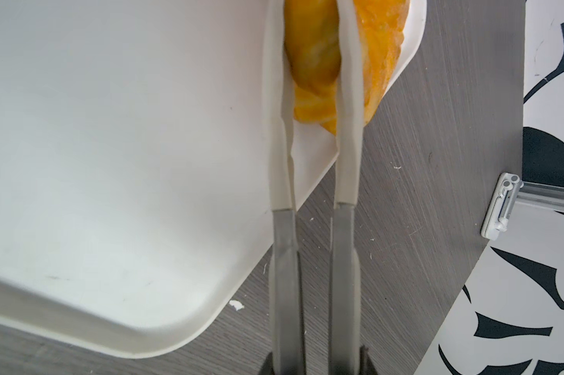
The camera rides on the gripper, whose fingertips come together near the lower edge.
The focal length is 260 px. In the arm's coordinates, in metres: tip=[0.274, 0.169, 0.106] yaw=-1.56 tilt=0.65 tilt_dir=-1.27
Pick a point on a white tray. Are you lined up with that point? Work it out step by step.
White tray: pixel (117, 217)
Spot straight below the gripper: (224, 263)
Offset right in the picture ≈ -0.050 m
Offset up in the picture ≈ 0.039 m
Picture right, in the arm's axes = (cos(yaw), sin(yaw)) = (cos(-1.56), sin(-1.56)) = (0.011, -1.000)
Picture up, in the arm's axes = (-sin(yaw), cos(yaw)) = (1.000, 0.011)
Move = offset right × picture right + offset up × picture up = -0.050 × (0.011, -1.000) + 0.039 × (1.000, 0.011) = (0.038, 0.050) m
Goal = tip + move = (0.274, 0.169) + (0.038, 0.050) = (0.312, 0.219) m
Distance to move = √(0.038² + 0.050²) = 0.063 m
Lined up (within 0.02 m)? 0.063 ≥ 0.02, so no
